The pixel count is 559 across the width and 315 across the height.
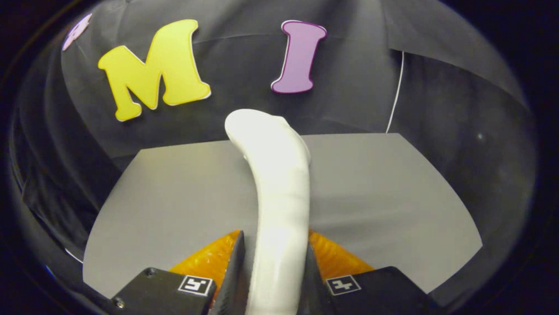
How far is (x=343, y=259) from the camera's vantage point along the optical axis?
0.091 m

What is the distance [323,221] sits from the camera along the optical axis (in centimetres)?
18.2

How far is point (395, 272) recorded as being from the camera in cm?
6.1

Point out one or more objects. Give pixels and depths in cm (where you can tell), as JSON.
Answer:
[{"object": "grey table", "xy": [385, 200], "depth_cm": 20.0}, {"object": "white steamer handle", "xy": [278, 200]}, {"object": "black cloth wall", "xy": [246, 67], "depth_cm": 46.6}]

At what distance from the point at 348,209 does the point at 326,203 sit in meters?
0.028

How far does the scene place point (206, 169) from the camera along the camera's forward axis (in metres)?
0.252

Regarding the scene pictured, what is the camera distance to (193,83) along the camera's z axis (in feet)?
1.411

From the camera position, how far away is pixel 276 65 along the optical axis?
0.493 m

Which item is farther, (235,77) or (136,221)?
(235,77)

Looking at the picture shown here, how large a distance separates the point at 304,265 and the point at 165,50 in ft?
1.865

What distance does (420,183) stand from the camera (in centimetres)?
22.0

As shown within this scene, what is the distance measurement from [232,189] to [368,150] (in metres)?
0.235

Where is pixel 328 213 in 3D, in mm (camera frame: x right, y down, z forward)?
(55, 71, 190)

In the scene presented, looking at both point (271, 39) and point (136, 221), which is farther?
point (271, 39)

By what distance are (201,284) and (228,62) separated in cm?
54.3

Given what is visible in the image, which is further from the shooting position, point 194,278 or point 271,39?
point 271,39

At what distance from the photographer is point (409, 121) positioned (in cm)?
52.9

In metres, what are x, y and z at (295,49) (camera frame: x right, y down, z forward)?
(0.052, -0.384, 0.463)
